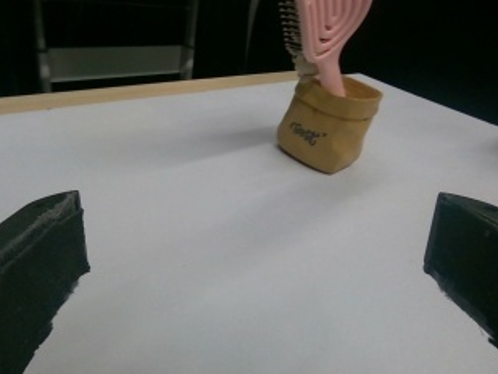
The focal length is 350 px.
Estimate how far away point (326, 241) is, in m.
0.258
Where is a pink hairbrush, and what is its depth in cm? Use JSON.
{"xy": [324, 12], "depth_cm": 25.2}
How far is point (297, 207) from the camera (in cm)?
28.8
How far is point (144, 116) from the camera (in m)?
0.385
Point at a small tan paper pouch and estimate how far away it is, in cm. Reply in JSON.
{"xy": [324, 124], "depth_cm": 31.5}
